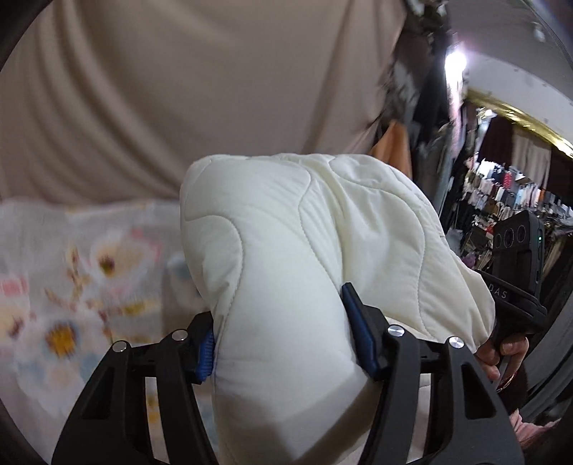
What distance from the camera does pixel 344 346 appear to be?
0.273ft

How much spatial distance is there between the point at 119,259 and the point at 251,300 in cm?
41.2

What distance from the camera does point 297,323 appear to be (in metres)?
0.09

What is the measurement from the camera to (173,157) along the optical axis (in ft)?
1.56

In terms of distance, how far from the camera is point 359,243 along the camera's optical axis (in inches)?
5.49

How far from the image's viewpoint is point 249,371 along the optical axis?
0.238ft

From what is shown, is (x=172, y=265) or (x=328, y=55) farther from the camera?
(x=328, y=55)

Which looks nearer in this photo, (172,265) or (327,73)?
(172,265)

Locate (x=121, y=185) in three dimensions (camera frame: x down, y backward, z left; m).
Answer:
(-0.123, -0.432, 0.408)

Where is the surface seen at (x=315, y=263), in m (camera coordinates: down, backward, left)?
(0.015, -0.114, -0.016)

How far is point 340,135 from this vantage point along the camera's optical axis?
0.73 metres

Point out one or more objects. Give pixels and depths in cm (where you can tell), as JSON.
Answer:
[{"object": "white floral-print bed cover", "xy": [71, 272]}, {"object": "cream quilted padded jacket", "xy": [308, 250], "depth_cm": 11.8}]

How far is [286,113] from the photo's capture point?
0.58m

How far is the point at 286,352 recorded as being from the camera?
3.02 inches

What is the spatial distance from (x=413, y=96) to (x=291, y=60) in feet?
2.19

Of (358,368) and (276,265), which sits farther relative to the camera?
(276,265)

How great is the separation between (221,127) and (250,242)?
0.50 metres

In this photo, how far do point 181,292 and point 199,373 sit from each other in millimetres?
364
